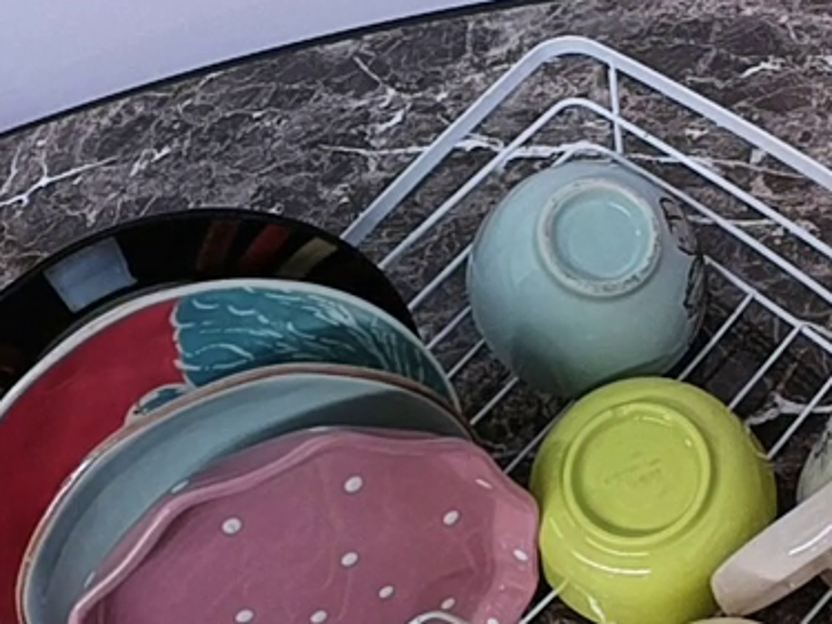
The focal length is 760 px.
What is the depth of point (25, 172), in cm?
69.3
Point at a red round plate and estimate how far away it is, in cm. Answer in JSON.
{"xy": [52, 438], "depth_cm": 23.1}
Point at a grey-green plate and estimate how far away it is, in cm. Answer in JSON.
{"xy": [185, 438], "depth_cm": 22.7}
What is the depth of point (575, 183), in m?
0.32
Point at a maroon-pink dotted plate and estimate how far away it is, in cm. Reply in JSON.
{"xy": [318, 596], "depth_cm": 26.3}
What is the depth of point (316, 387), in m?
0.24
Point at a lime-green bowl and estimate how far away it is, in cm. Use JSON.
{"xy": [648, 505], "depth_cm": 27.7}
